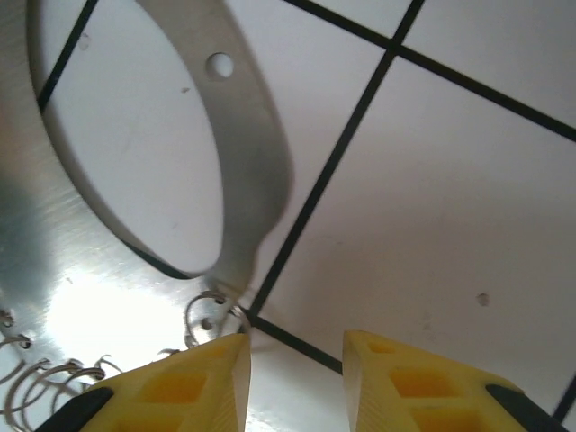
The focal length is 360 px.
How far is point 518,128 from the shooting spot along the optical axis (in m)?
0.111

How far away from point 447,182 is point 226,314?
3.30 inches

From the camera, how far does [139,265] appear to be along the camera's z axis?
0.395 ft

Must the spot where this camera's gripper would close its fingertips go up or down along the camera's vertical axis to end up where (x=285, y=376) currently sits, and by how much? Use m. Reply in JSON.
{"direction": "down", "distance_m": 0.017}

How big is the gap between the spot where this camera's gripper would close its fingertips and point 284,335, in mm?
24

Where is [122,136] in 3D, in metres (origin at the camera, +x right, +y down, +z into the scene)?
(-0.056, -0.029, 0.121)

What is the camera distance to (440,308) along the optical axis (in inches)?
4.45

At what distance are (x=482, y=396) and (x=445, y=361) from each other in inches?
0.49

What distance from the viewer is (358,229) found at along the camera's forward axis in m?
0.115

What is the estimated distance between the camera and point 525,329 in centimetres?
11.1

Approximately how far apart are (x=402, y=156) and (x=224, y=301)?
75mm

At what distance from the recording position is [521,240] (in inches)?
4.38

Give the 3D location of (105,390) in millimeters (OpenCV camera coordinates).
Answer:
(-33, 31, 64)

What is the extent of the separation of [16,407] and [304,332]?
10.5cm

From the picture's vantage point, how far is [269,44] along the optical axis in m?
0.117

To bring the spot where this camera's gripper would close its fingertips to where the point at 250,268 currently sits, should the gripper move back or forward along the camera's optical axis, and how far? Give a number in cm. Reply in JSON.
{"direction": "forward", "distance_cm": 2.4}

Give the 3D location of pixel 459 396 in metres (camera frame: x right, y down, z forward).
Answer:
(0.030, 0.030, 0.061)

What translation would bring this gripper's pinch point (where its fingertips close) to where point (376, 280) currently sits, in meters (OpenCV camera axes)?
(0.027, -0.015, 0.022)

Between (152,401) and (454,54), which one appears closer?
(152,401)

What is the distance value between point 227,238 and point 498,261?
8.7cm

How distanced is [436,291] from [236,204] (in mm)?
70

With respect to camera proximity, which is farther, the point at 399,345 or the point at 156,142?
the point at 156,142

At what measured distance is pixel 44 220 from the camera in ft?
0.403

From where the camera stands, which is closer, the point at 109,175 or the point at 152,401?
the point at 152,401

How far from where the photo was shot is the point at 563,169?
11.0 cm
